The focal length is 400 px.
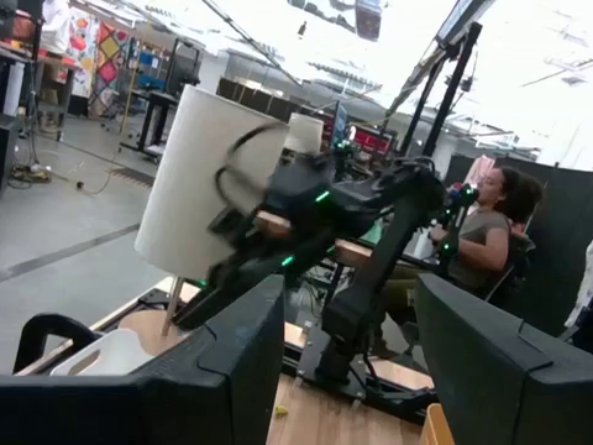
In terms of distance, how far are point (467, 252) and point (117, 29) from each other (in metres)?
5.59

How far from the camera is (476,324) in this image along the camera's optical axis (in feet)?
0.24

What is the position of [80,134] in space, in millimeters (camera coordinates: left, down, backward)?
(3059, -1256, -5838)

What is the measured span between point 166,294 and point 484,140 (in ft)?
16.58

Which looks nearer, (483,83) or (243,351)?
(243,351)

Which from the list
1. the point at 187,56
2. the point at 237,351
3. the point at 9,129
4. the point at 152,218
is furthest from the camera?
the point at 187,56

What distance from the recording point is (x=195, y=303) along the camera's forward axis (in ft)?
1.43

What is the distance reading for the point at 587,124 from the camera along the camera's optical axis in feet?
13.89

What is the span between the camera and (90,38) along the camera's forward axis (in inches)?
218.06

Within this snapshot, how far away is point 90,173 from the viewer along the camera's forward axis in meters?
4.56

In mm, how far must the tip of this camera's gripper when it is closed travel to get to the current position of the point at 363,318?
571

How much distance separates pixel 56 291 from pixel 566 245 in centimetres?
355.1

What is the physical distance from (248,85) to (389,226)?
5.07 metres

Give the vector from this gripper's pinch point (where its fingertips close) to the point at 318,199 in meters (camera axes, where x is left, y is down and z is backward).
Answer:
(-0.009, -0.046, -0.345)

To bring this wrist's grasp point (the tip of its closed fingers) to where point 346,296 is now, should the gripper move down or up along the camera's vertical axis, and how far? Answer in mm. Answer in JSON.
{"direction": "down", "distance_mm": 105}

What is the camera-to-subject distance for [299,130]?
2.55 metres

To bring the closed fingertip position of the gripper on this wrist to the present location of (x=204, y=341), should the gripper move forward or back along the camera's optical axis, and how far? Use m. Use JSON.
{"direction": "back", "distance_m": 0.040}

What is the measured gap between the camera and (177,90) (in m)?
5.56

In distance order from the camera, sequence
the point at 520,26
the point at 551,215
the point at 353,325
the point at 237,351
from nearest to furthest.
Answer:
the point at 237,351 → the point at 353,325 → the point at 551,215 → the point at 520,26

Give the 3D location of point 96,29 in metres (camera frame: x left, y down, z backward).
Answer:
(2.680, -2.604, -5.514)

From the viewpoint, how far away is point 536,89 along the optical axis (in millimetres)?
4557

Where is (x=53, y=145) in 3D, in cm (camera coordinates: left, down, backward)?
(302.7, -96.4, -514.0)

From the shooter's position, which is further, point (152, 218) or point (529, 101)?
point (529, 101)

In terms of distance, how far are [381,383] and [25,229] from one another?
9.847 ft

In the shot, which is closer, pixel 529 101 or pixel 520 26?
pixel 520 26

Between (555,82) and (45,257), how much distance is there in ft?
17.34

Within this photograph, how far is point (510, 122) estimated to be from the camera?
15.557 ft
